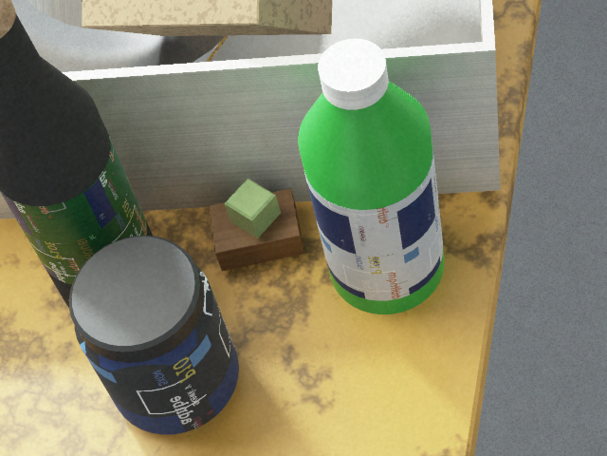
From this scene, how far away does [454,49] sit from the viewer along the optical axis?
649mm

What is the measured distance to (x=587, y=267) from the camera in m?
1.747

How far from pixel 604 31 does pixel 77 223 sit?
144.1 centimetres

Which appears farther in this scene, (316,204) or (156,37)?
(156,37)

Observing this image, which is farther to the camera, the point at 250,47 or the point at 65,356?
the point at 250,47

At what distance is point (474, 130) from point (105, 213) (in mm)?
196

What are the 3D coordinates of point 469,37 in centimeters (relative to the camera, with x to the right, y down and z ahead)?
(10.0, -11.5, 80.4)

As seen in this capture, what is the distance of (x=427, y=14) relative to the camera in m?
0.819

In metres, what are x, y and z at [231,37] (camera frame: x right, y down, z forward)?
(-0.045, -0.118, 0.832)

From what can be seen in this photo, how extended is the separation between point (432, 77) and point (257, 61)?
88 mm

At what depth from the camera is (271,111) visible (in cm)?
69.1

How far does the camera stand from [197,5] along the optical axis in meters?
0.667

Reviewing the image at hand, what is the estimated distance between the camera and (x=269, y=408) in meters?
0.693

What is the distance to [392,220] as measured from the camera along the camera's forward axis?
63.9 cm

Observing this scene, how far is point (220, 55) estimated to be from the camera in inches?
32.48

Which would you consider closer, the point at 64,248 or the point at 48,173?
the point at 48,173

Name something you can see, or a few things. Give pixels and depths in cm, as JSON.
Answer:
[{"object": "jar", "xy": [154, 334], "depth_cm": 61.6}]

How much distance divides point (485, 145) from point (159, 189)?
184 millimetres
